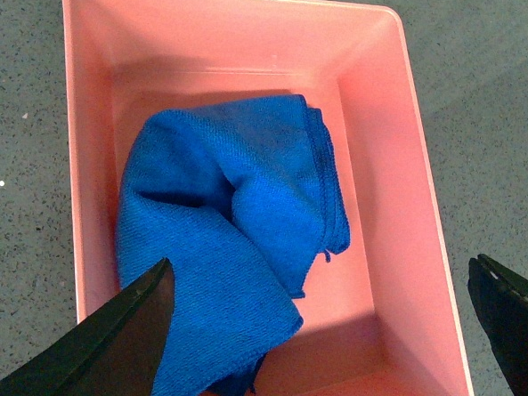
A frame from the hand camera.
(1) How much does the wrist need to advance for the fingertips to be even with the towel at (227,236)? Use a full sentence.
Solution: The axial distance from the jaws to the towel is 0.132m.
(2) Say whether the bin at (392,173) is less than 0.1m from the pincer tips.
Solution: no
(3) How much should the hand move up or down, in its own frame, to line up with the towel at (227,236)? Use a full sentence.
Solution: The TCP, moving up or down in the gripper's frame to center on the towel at (227,236), needs to go 0.092m down.
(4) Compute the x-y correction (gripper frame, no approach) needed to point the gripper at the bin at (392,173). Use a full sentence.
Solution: The in-plane displacement from the gripper axis to the bin at (392,173) amounts to 0.087m right and 0.079m down.
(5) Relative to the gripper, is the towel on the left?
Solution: yes
